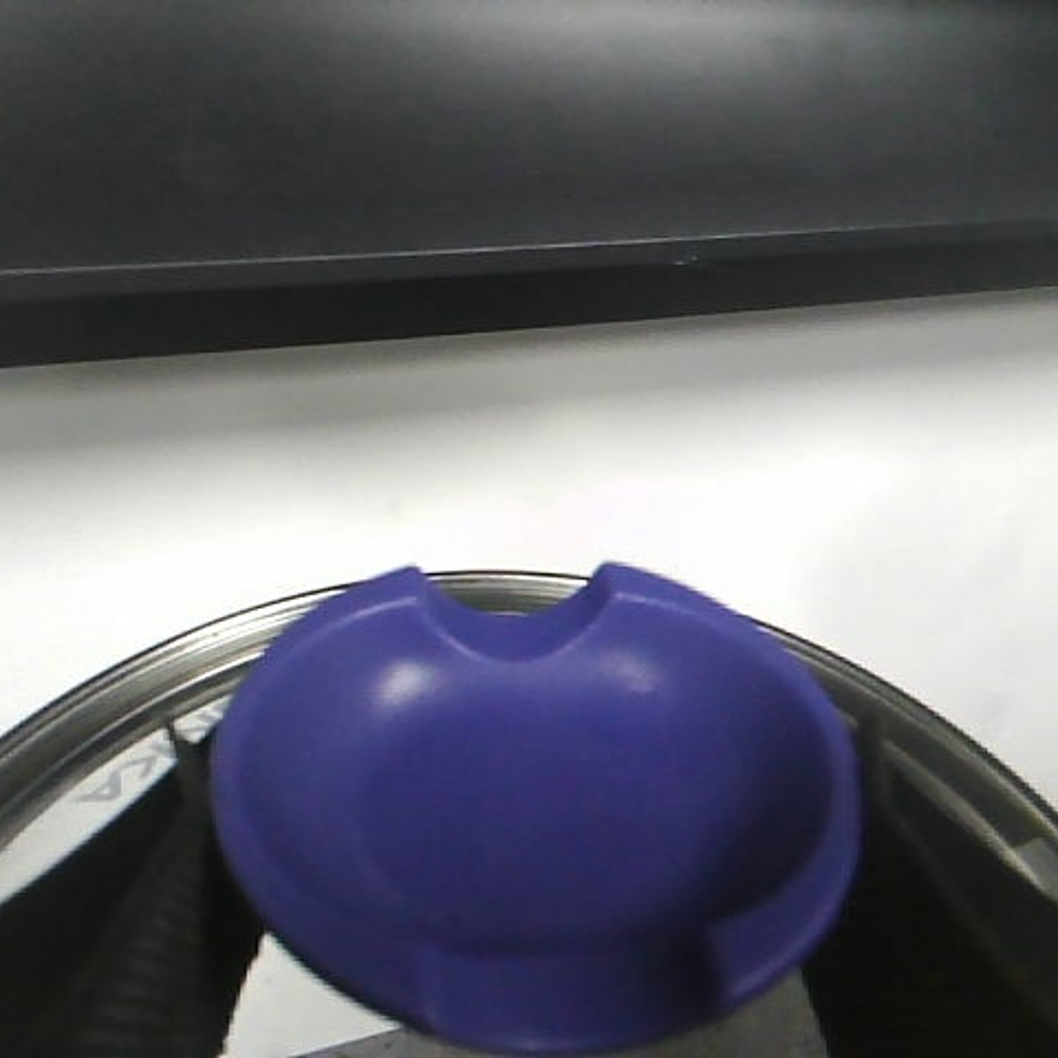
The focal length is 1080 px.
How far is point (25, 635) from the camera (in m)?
0.319
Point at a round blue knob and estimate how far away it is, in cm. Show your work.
Location: (563, 827)
Edges: (217, 816), (856, 802)
Apparent size = √((856 − 217)² + (816 − 802)²) = 639 px
Physical size ≈ 6.0 cm
Distance = focal length × physical size ÷ apparent size = 1080 × 6.0 ÷ 639 = 10.1 cm
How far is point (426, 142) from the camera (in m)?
0.261
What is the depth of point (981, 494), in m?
0.430
